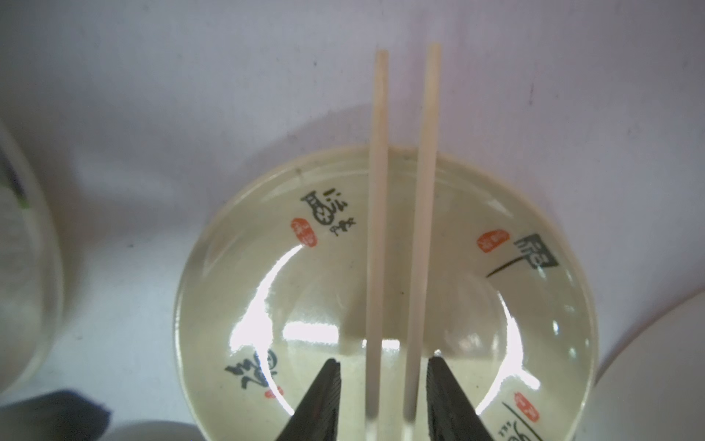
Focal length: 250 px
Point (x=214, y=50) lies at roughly 8 centimeters from the camera.
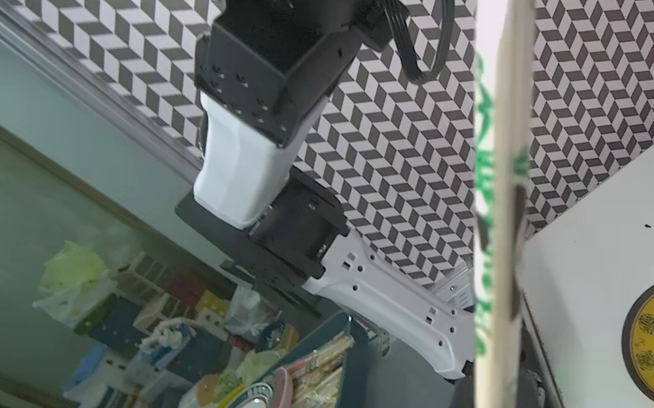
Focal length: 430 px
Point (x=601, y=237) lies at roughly 57 centimeters from the camera.
